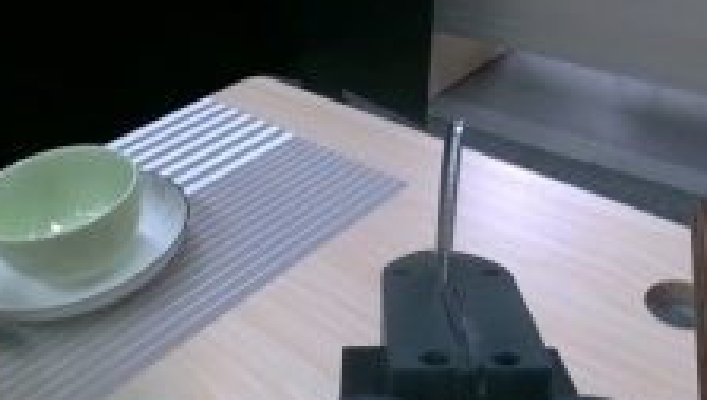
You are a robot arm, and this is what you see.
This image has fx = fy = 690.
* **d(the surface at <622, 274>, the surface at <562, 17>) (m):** 1.4
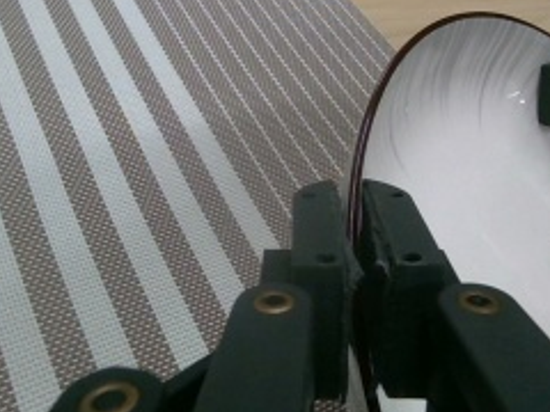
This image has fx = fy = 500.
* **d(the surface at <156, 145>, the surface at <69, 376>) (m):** 0.1
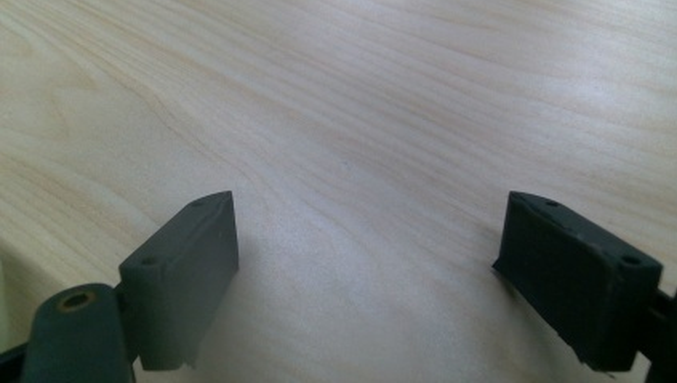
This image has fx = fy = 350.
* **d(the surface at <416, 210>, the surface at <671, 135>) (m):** 0.1
